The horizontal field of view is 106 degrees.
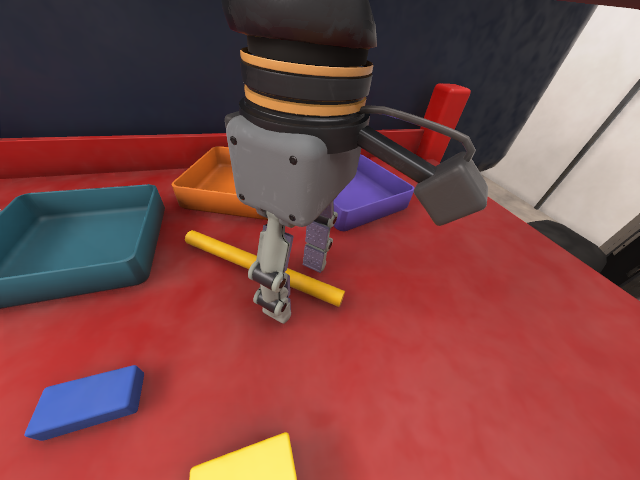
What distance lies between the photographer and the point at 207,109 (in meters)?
0.40

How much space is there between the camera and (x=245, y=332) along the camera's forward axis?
20.3 cm

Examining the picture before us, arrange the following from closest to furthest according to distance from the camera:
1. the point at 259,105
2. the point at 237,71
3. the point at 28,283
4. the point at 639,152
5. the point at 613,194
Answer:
the point at 259,105, the point at 28,283, the point at 237,71, the point at 639,152, the point at 613,194

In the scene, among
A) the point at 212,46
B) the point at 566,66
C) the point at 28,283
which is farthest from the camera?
the point at 566,66

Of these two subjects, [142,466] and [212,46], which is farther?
[212,46]

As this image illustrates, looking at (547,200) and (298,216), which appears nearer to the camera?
(298,216)

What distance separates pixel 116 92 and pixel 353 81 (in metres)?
0.42

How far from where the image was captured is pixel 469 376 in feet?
0.63

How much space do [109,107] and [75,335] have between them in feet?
1.12

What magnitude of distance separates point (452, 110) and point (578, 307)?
36.9 centimetres

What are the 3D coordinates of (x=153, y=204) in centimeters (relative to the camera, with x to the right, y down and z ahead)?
(-18.6, -4.0, 27.0)

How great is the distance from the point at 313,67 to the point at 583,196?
255.7 centimetres

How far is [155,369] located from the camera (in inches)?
6.98

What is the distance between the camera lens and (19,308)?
0.663 ft

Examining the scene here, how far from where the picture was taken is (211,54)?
0.36 metres

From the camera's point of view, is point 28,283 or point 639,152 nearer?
point 28,283

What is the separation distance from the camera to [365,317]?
0.733 feet

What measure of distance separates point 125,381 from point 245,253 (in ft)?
0.43

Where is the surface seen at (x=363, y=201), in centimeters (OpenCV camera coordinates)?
(6.5, -5.8, 36.3)

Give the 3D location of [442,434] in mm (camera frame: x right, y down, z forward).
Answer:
(83, 131, 163)

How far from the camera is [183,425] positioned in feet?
0.51

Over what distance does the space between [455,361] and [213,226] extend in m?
0.29

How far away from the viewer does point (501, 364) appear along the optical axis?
20.2 centimetres
